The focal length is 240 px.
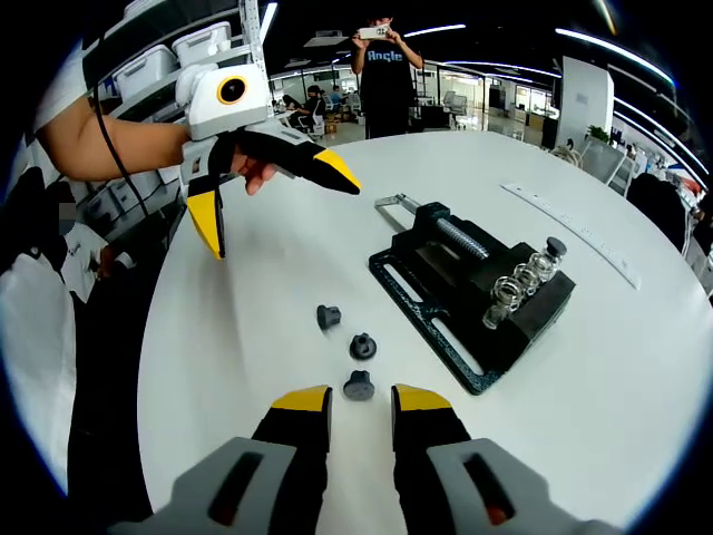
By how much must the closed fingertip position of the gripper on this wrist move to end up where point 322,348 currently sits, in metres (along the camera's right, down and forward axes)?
(-0.031, -0.009, 0.038)

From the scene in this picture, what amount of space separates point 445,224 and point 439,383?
13.3cm

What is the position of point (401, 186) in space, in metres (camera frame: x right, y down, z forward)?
(0.065, -0.139, 0.346)

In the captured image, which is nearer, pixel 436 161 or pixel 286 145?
pixel 286 145

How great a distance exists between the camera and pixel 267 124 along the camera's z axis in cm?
18.4

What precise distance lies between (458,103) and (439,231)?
5.69 meters

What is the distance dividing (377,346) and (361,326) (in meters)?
0.02

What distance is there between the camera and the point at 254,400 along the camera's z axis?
13.5 centimetres

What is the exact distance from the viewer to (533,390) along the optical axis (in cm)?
11.6

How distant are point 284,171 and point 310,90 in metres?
4.68

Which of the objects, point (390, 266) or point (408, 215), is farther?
point (408, 215)

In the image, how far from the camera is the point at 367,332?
17.1cm

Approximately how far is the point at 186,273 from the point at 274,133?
0.679 ft

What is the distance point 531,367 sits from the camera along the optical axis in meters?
0.13

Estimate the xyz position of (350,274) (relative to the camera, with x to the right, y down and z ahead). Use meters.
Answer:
(-0.009, -0.001, 0.215)

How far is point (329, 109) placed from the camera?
445.5 cm

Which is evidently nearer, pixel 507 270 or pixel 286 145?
pixel 507 270

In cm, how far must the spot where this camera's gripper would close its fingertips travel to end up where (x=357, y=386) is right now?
0.7

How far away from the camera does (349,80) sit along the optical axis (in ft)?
14.09

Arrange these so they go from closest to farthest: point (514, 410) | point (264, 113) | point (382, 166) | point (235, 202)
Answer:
point (514, 410) → point (264, 113) → point (235, 202) → point (382, 166)

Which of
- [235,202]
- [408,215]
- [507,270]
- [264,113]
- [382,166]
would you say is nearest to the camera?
[507,270]

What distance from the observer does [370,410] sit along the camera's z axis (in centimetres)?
12.8

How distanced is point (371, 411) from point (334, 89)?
20.650 ft

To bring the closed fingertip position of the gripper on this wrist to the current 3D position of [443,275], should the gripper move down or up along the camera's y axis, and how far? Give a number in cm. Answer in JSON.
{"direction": "up", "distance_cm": 6.2}

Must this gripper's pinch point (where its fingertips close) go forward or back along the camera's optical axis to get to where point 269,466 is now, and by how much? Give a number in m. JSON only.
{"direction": "back", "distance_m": 0.078}

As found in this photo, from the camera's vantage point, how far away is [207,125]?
0.14 metres

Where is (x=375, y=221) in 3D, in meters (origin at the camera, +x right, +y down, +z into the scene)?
(0.019, -0.065, 0.278)
